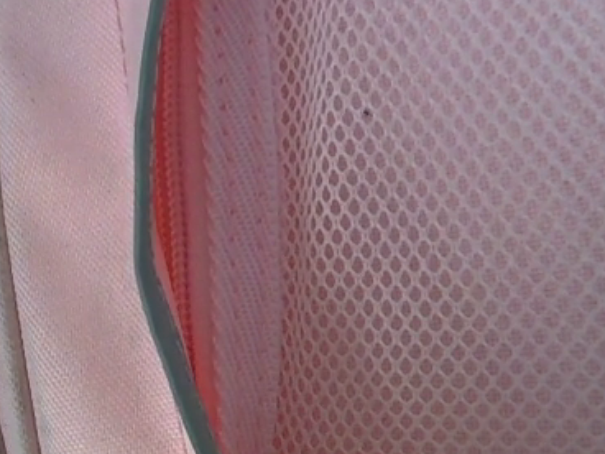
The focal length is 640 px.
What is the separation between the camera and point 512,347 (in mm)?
87

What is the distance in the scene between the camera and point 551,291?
8.8cm

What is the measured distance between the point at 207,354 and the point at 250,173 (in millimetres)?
31

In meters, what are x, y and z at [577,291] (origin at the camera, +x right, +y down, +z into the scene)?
(0.035, 0.009, 0.087)

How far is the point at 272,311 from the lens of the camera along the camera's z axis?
104mm

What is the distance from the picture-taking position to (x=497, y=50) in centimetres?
9.0

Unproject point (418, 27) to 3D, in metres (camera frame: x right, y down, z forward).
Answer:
(0.015, -0.027, 0.093)

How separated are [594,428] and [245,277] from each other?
5.4 cm

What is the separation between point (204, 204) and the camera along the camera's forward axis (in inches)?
4.20

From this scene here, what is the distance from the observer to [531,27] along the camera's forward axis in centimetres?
8.9

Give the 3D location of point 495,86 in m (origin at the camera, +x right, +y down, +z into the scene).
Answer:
(0.025, -0.018, 0.090)

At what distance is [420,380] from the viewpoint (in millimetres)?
91

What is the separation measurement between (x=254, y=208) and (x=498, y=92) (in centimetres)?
4.0

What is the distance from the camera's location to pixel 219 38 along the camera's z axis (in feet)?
0.353

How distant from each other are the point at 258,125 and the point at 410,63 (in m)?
0.027

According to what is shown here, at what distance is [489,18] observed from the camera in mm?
90
